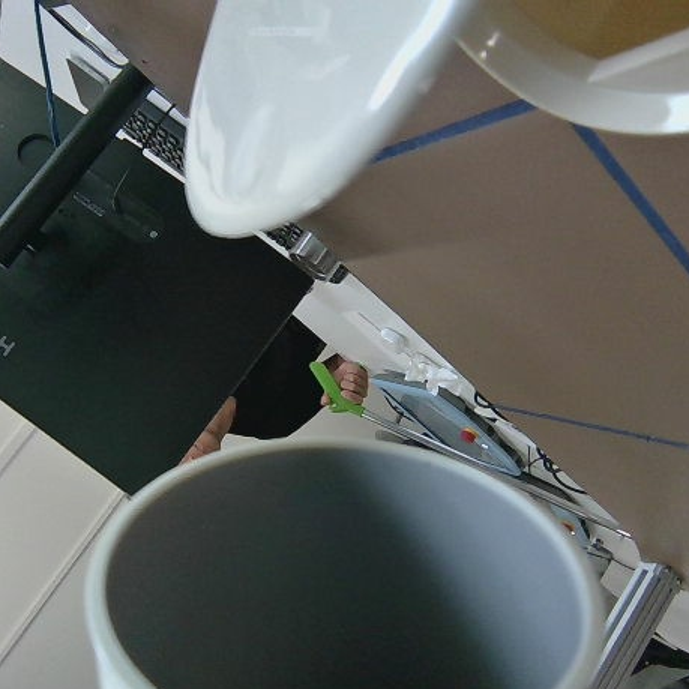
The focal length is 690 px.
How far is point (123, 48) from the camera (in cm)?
66.9
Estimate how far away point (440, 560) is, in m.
0.149
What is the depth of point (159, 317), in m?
0.774
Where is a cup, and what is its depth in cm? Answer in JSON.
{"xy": [364, 578], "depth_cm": 15.6}
